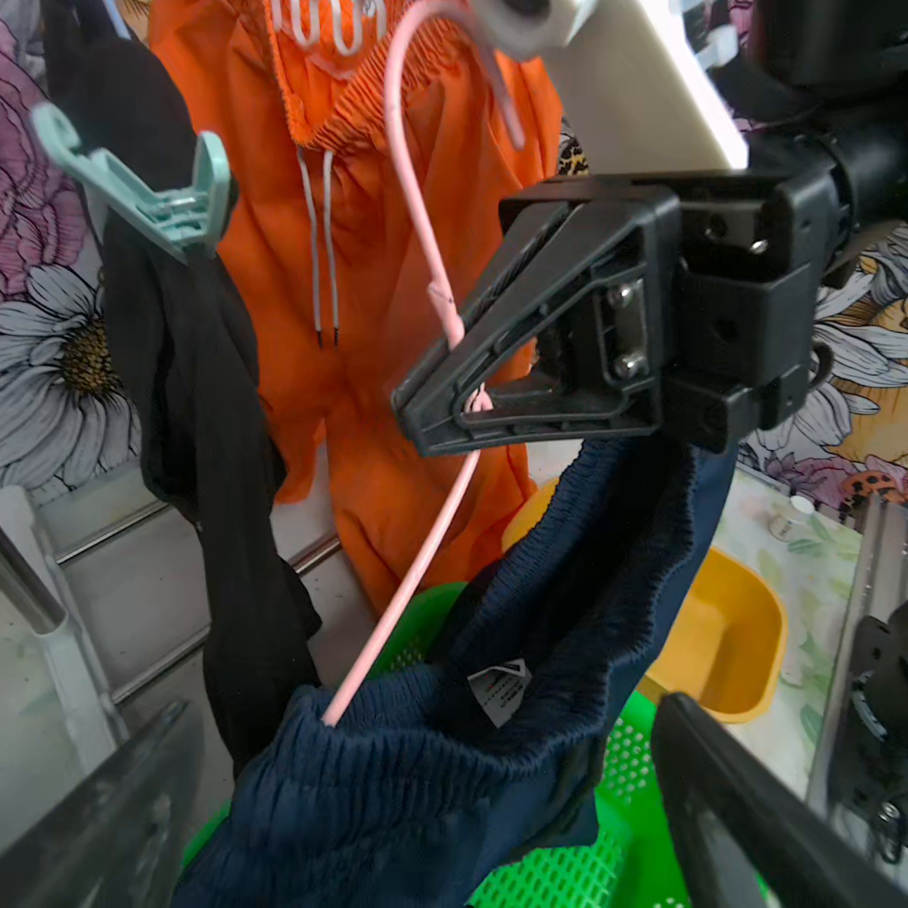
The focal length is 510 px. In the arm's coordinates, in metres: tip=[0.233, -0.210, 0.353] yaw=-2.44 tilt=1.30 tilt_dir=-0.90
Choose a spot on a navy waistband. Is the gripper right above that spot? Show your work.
Navy waistband: at (433, 771)
Spot straight below the gripper: (415, 816)
Gap right in the image ≈ 0.004 m
Gap up in the image ≈ 0.008 m
Image right, in the arm's axes = (cos(yaw), sin(yaw)) = (cos(-2.44), sin(-2.44)) = (-0.764, -0.645)
Image up, in the arm's axes = (-sin(yaw), cos(yaw)) = (0.645, -0.764)
Move = gap right · image right + gap up · image up = 0.004 · (-0.764, -0.645) + 0.008 · (0.645, -0.764) = (0.002, -0.009) m
Goal = tip + move = (0.233, -0.210) + (0.002, -0.009) = (0.235, -0.219) m
Distance to move = √(0.002² + (-0.009)²) = 0.009 m
Lined up (within 0.02 m)? 0.009 < 0.02, so yes
